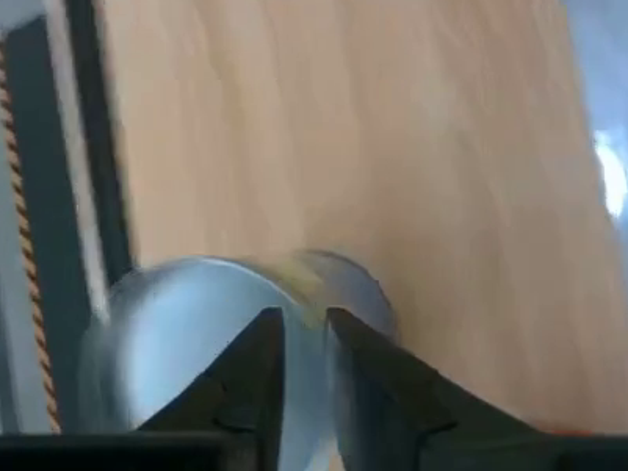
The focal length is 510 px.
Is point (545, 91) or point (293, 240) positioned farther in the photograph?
point (293, 240)

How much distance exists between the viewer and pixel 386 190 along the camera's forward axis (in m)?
0.20

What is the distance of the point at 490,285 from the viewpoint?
19.4 cm

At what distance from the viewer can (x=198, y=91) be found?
0.23 m

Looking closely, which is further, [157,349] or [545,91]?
[545,91]

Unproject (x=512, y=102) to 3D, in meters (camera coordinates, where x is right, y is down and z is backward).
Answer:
(0.072, -0.049, -0.194)

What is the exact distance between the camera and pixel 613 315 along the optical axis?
0.18 meters

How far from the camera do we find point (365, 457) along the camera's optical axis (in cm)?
7.8

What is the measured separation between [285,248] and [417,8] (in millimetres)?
108

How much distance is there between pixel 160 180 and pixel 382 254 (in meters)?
0.11

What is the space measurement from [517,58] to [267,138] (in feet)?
0.33

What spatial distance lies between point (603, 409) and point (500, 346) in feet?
0.12

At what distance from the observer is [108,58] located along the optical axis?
0.794 feet

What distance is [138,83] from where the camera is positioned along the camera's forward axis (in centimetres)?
23.7

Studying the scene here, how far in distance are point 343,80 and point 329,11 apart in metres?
0.03

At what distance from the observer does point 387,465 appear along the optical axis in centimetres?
6.9

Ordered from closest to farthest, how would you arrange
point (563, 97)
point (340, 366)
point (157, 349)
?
point (340, 366) < point (157, 349) < point (563, 97)

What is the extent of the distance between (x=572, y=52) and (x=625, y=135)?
53 millimetres

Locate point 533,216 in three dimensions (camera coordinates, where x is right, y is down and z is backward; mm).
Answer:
(78, -7, -191)

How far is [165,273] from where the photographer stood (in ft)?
0.40

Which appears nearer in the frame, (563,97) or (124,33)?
(563,97)

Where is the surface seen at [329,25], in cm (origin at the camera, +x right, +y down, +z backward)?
(0.6, -8.7, -21.3)

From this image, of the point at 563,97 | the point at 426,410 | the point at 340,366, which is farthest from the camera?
the point at 563,97
